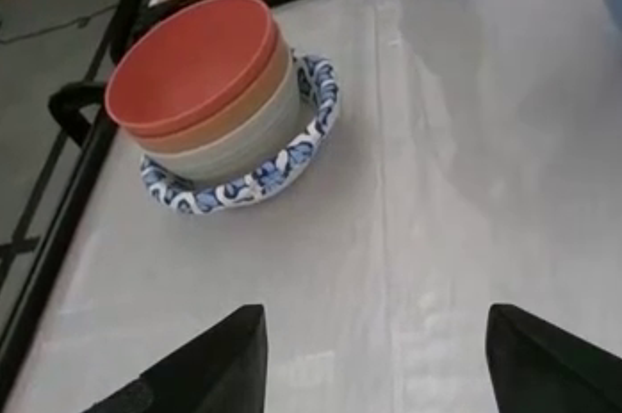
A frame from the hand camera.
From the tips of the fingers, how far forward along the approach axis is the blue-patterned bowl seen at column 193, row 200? 378 mm
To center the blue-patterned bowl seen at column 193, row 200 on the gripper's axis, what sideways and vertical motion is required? 123 mm to the left, then 86 mm down
